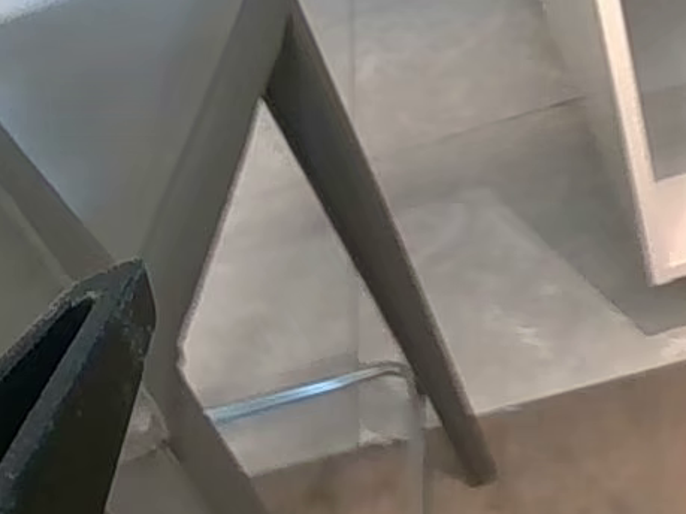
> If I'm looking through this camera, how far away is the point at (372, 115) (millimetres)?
1580 millimetres
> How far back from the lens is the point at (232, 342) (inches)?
49.2 inches
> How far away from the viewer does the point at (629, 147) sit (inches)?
32.4 inches
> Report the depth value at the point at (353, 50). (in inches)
70.9 inches
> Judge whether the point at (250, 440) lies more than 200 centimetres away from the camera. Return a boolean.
False
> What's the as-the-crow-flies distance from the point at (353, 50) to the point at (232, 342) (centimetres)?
75.6 centimetres
